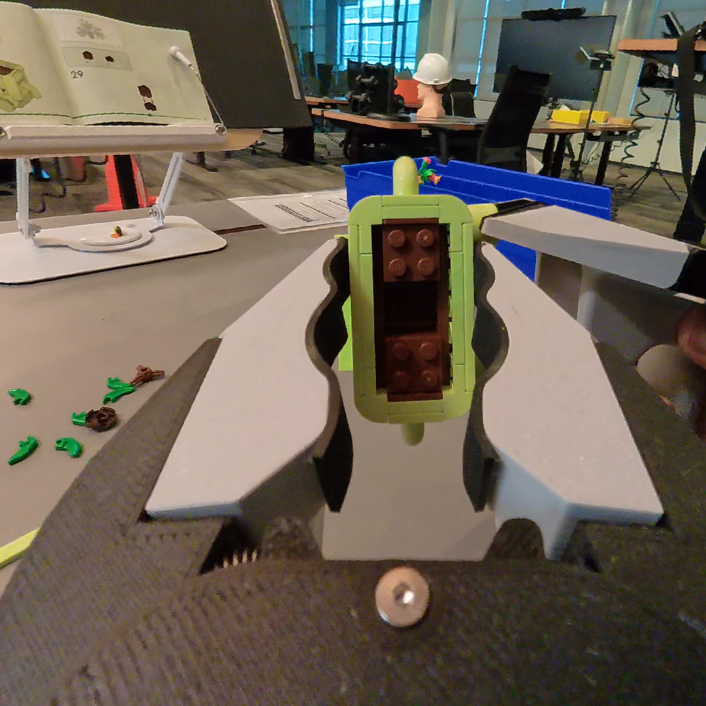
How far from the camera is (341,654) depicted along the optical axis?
0.051 meters

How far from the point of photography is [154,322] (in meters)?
0.408

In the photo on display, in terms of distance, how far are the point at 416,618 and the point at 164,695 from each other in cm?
2.6

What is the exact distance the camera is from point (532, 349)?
0.088 meters

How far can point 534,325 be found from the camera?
0.308 feet

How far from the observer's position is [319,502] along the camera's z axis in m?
0.078

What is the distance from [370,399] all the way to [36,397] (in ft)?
0.922

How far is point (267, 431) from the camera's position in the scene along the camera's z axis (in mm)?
79

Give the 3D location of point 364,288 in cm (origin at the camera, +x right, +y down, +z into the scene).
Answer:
(0.4, -1.9, 12.6)

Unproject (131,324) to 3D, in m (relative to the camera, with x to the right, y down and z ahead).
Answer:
(-0.181, -0.029, 0.405)

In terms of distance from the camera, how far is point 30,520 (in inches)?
9.69

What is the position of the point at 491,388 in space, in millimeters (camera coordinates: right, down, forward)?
(26, 6, 81)

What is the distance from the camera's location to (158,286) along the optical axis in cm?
47.1

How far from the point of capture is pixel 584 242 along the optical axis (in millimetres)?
130

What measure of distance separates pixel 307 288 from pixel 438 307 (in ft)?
0.133

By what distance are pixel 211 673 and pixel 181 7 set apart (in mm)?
600
